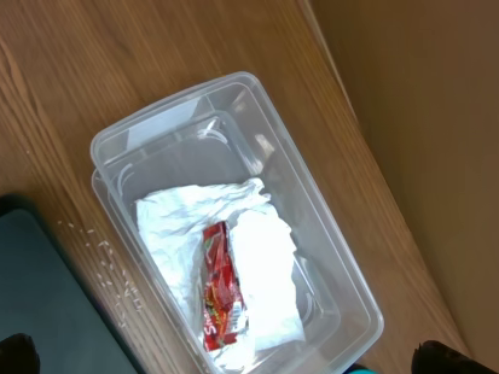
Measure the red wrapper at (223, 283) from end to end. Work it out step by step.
True size ≈ 12.9 cm
Edges: (221, 222), (225, 344)
Size in the image = √((225 − 221)² + (344 − 222)²) = 122 px
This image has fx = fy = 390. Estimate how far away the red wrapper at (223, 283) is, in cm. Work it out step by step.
Depth = focal length × true size ÷ size in the image = 390 × 12.9 ÷ 122 = 41.2 cm
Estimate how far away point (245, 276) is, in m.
0.446
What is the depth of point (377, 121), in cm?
55.0
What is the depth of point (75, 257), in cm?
42.3
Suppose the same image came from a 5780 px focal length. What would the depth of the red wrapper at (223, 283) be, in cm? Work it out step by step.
Depth = focal length × true size ÷ size in the image = 5780 × 12.9 ÷ 122 = 611.2 cm
